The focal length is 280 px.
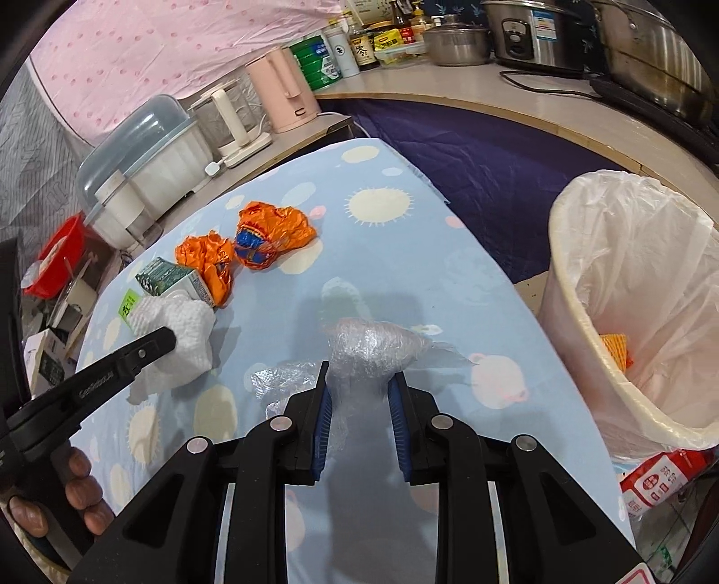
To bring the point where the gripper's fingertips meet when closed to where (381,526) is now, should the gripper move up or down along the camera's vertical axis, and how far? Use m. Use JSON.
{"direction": "down", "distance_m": 0.086}

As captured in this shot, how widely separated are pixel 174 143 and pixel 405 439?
73.0cm

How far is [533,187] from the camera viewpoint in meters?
0.394

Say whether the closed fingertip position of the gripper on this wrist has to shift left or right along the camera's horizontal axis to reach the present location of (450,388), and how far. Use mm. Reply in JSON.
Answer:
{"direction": "right", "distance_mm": 52}

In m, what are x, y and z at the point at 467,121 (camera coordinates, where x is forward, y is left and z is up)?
(0.413, -0.197, 0.336)

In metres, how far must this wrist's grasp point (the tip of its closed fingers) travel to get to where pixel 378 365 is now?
0.030

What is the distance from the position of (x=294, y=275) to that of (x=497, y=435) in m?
0.200

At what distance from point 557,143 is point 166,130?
31.84 inches

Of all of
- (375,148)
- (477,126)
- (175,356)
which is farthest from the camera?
(477,126)

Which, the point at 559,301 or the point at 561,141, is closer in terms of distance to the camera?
the point at 559,301

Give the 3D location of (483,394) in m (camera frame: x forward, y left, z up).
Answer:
(0.146, -0.071, -0.054)

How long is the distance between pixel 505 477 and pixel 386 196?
262mm

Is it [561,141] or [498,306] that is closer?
[498,306]

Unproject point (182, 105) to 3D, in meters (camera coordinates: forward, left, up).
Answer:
(0.548, 0.539, 0.593)

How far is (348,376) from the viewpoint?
105 millimetres

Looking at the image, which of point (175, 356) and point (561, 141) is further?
point (561, 141)

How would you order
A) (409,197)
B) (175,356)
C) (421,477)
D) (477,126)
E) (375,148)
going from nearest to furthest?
(421,477)
(175,356)
(409,197)
(375,148)
(477,126)

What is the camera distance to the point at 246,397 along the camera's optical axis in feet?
0.602

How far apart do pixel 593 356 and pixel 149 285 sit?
1.195 feet

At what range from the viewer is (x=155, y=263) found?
0.258 meters

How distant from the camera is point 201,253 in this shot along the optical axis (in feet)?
0.839

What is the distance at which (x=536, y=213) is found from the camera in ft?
1.412

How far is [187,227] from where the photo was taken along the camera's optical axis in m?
0.385

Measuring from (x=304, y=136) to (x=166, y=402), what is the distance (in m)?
0.593

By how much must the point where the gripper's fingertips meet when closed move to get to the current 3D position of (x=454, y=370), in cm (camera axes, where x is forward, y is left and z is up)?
(3.0, -5.5, -0.5)

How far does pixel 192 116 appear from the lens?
0.491 m

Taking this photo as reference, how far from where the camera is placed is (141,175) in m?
0.455
